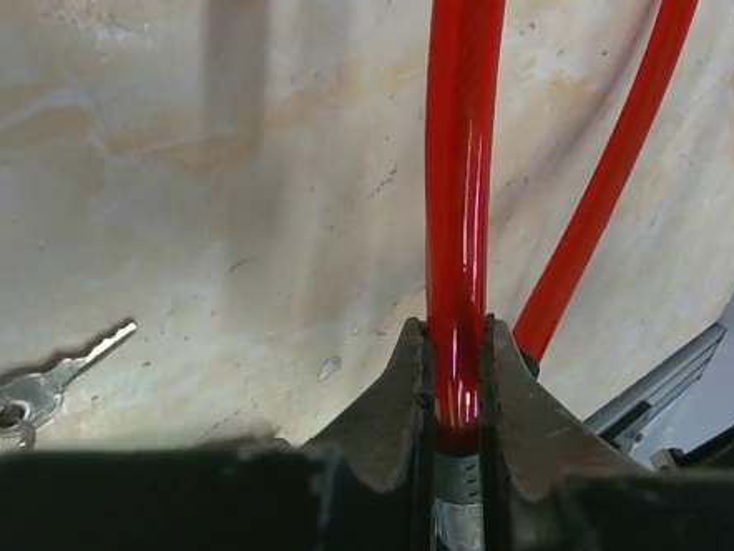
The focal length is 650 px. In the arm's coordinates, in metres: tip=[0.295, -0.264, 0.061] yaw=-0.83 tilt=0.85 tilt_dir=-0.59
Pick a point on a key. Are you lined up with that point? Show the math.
Key: at (30, 397)
Going straight down, the gripper lands at: (327, 246)
Gap right in the picture: about -0.075 m
Gap up in the picture: about 0.005 m, ignoring height (the point only appears below the landing spot because of the viewpoint)
Picture right, in the arm's axes = (cos(yaw), sin(yaw)) = (cos(-0.83), sin(-0.83)) = (0.675, -0.738)
Picture up, in the arm's axes = (-sin(yaw), cos(yaw)) = (0.738, 0.675)
Move = gap right * picture right + gap up * picture up = -0.075 * (0.675, -0.738) + 0.005 * (0.738, 0.675) = (-0.047, 0.059) m
Target = tip + move = (0.295, -0.264) + (-0.047, 0.059) = (0.248, -0.205) m
Distance to move = sqrt((-0.047)^2 + 0.059^2) = 0.075 m
Lined up (within 0.02 m)? 0.075 >= 0.02, so no
